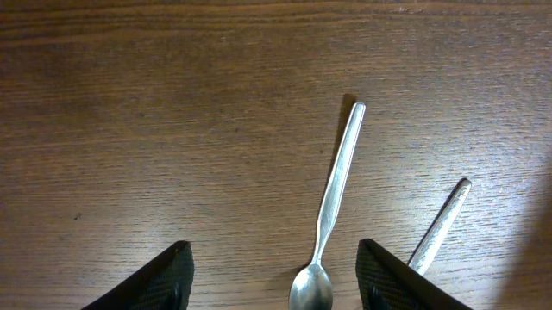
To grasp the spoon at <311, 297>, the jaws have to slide right.
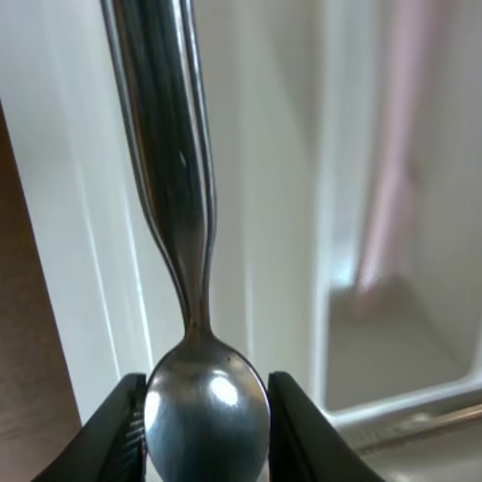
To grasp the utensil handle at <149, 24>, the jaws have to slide left.
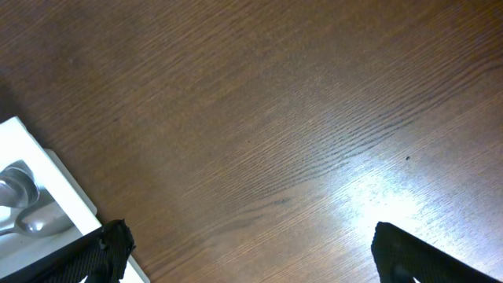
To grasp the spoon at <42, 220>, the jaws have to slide left.
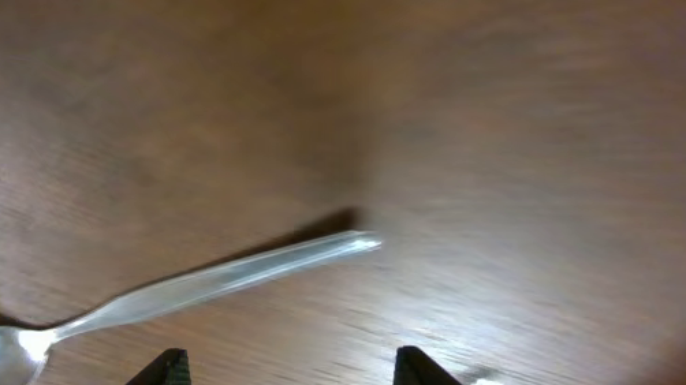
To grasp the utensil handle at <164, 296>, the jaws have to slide left.
